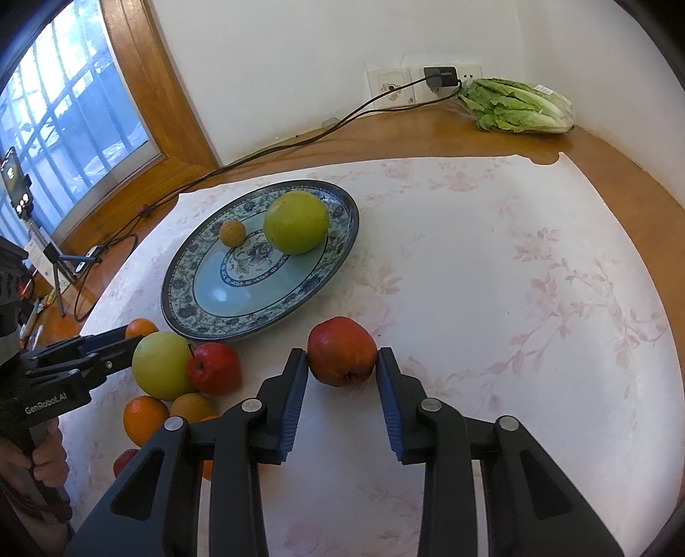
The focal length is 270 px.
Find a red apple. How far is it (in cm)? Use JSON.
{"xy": [343, 349], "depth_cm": 11.0}
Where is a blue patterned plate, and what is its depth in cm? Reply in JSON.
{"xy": [180, 300], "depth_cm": 18.4}
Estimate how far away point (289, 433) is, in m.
0.074
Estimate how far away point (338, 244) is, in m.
0.181
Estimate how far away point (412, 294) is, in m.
0.151
